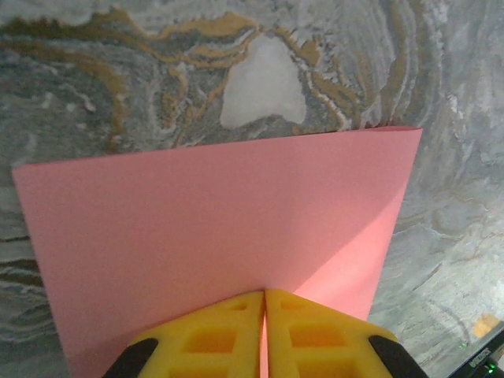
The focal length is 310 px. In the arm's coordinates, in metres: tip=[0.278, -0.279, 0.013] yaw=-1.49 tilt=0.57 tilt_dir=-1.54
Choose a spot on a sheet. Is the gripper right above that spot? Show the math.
Sheet: pixel (213, 213)
Where the gripper would land: (260, 305)
Offset right in the picture ≈ -0.013 m
Offset up in the picture ≈ 0.038 m
Picture right, in the arm's axes = (cos(yaw), sin(yaw)) = (cos(-1.49), sin(-1.49)) = (0.081, -0.997)
Picture up, in the arm's axes = (-sin(yaw), cos(yaw)) = (0.997, 0.081)
Move = offset right × picture right + offset up × picture up = -0.013 × (0.081, -0.997) + 0.038 × (0.997, 0.081) = (0.037, 0.016) m
Target = tip + move = (0.278, -0.279) + (0.037, 0.016) = (0.315, -0.263) m
Length of the move = √(0.037² + 0.016²) = 0.040 m
Lined up (within 0.02 m)? 0.040 ≥ 0.02, so no
